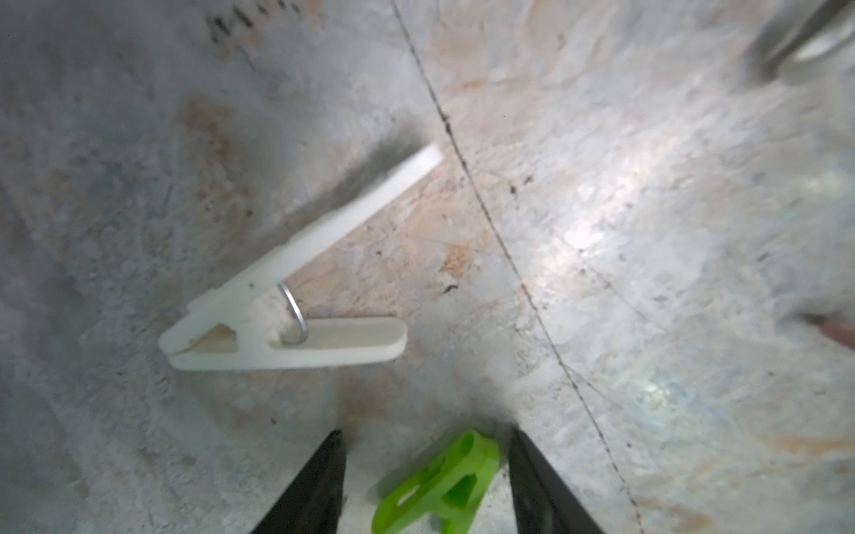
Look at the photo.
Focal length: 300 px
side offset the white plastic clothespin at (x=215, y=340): left by 5.1 cm
